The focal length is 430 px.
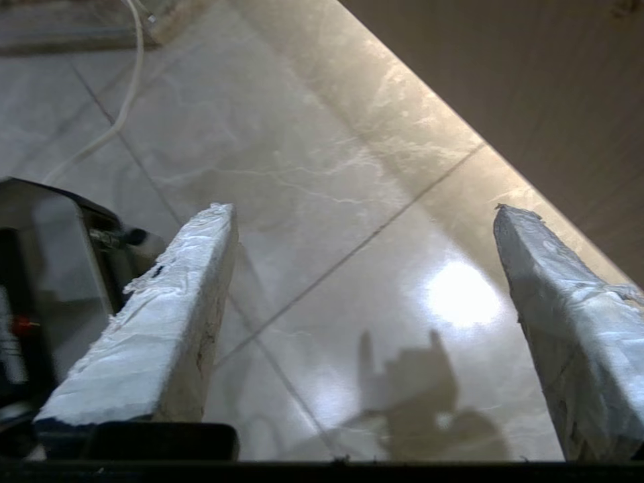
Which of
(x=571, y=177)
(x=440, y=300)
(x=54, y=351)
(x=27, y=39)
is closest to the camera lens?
(x=571, y=177)

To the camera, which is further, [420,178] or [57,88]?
[57,88]

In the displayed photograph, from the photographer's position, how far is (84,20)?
835 mm

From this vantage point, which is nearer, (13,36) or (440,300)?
(440,300)

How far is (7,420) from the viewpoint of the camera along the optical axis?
48.0 cm

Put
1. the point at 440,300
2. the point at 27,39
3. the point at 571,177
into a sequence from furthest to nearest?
the point at 27,39 > the point at 440,300 > the point at 571,177

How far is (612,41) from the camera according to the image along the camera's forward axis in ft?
0.700

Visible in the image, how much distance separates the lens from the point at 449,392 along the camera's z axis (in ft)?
1.915

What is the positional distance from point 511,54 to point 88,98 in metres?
0.825

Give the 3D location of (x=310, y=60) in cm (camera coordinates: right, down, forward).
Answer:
(-1.8, -31.0, 74.1)

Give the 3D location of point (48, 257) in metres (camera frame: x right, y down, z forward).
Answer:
(-0.321, 0.019, 0.512)

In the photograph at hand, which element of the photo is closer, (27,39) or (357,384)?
(357,384)

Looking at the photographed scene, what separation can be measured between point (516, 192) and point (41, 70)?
0.947m

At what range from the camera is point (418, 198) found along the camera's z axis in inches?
25.40

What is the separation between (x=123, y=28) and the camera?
2.628 ft

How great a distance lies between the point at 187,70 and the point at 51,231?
429mm

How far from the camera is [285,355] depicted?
0.657 meters

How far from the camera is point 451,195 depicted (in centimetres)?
63.3

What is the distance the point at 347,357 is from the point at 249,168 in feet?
1.148

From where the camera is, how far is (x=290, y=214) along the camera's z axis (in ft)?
2.291

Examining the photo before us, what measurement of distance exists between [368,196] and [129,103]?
0.506m

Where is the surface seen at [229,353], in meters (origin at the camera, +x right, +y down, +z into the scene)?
(-0.145, 0.176, 0.683)

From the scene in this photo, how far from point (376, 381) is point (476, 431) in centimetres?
14.6
